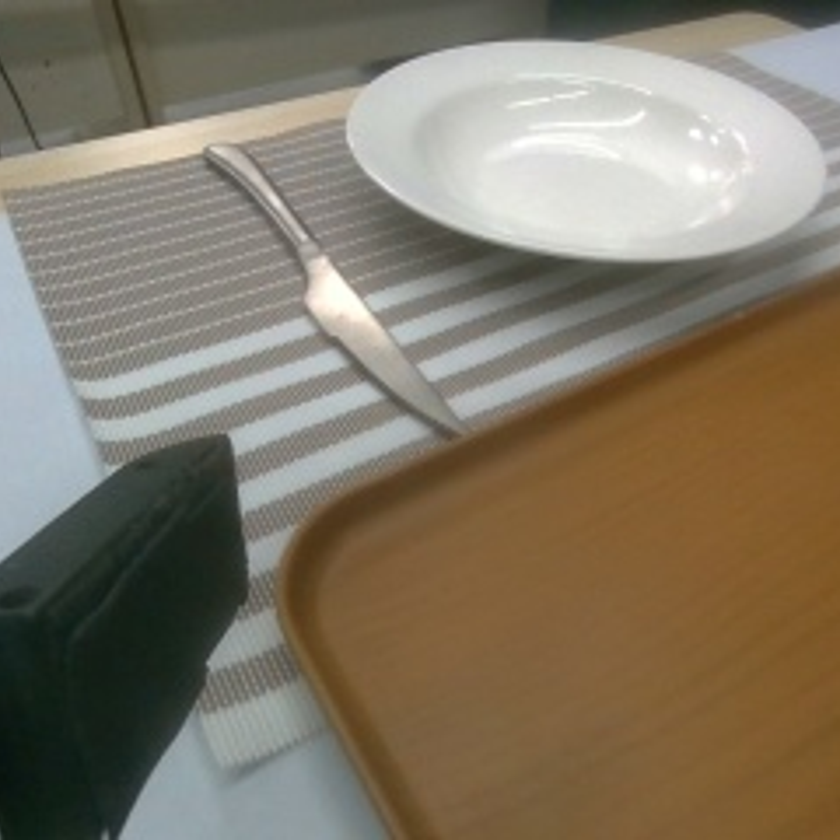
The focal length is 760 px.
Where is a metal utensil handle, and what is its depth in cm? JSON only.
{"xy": [232, 159], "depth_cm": 35.8}
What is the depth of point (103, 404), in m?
0.25
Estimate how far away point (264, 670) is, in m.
0.19
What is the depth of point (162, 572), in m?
0.07
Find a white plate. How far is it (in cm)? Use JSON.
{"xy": [575, 148], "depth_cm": 38.4}
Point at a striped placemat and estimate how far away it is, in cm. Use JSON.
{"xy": [166, 271], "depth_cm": 30.3}
